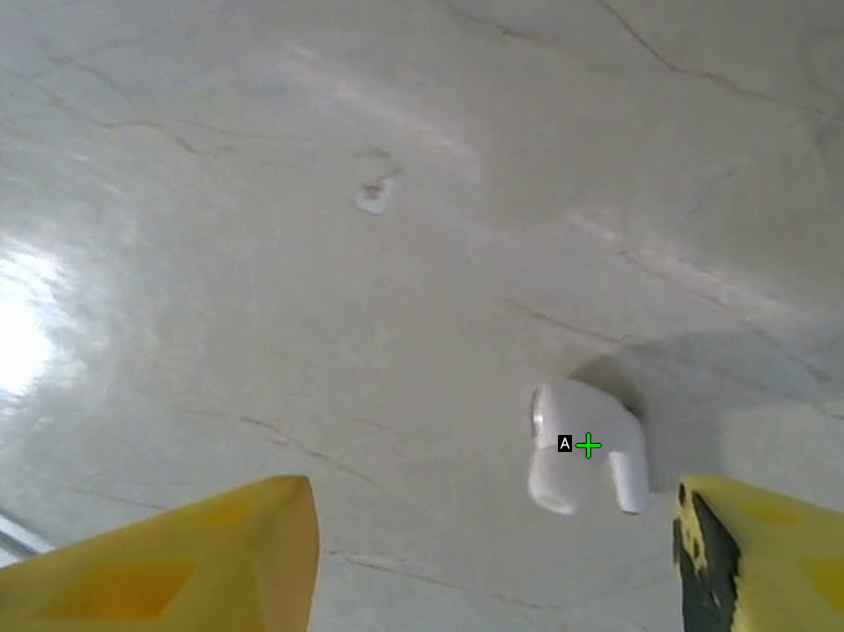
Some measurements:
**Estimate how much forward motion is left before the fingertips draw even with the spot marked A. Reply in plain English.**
The axial distance from the jaws to the spot marked A is 31mm.

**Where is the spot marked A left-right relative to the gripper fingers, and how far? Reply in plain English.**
The side-to-side move that centers the gripper on the spot marked A is 17mm right.

